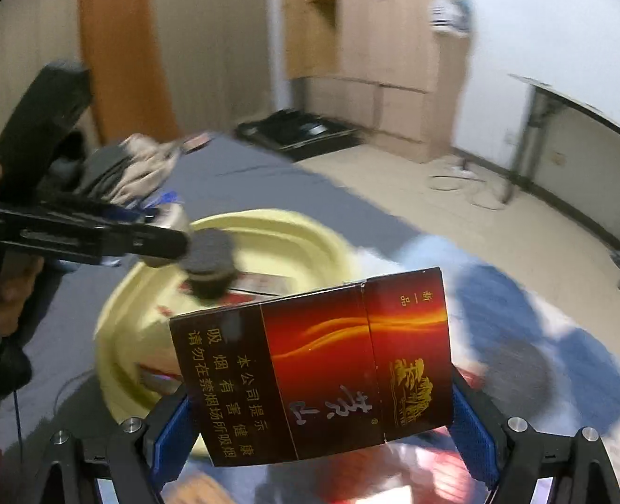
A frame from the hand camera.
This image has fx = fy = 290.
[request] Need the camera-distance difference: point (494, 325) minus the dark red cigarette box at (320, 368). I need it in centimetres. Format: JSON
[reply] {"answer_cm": 17.2}
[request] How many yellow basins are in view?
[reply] There is one yellow basin.
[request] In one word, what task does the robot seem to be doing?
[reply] Grasping
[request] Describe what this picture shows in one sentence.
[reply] A gripper with blue pads holds a dark red cigarette box above a bed, with a yellow basin of items and another gripper nearby in a room with wooden cabinets.
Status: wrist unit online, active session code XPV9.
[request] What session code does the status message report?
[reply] Session code XPV9
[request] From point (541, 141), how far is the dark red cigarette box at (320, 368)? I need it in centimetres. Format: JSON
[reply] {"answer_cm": 196.8}
